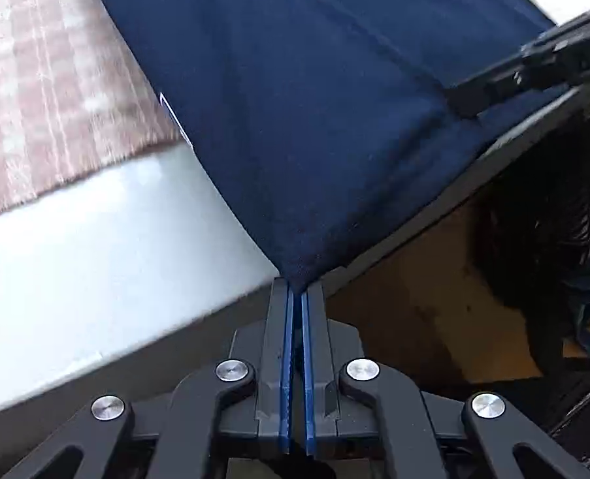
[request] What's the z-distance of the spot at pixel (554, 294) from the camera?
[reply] 65.3cm
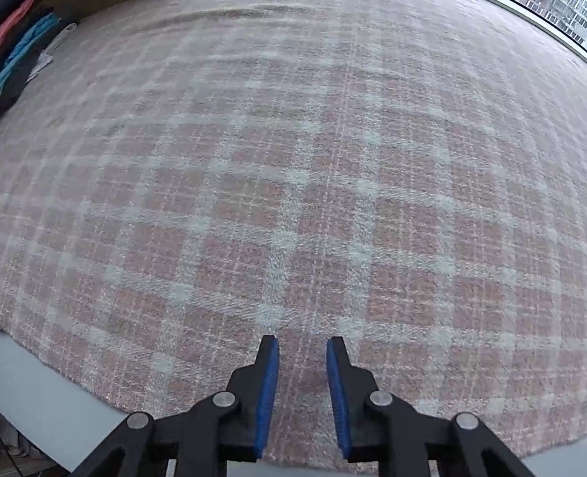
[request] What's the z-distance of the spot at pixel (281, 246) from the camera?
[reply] 16.8cm
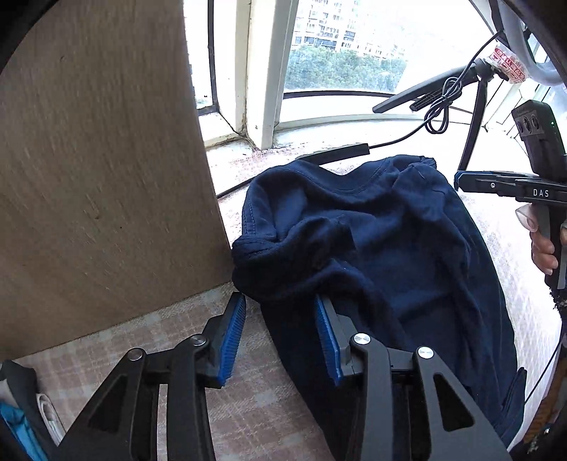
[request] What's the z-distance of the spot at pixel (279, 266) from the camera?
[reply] 11.7cm
